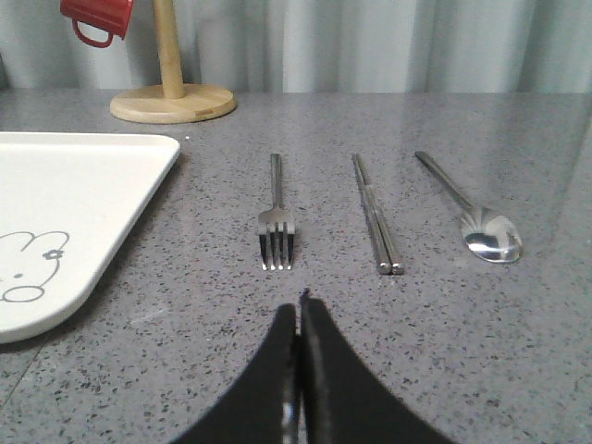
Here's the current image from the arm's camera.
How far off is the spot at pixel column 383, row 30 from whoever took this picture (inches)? 23.9 inches
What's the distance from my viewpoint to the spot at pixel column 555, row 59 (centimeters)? 63.4 centimeters
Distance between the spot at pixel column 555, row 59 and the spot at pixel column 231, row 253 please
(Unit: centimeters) 58.2 centimeters
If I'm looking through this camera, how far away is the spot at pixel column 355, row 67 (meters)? 0.636 meters
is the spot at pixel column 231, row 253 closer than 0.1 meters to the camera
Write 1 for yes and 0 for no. 0
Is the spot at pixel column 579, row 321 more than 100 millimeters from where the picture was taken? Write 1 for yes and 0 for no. 1
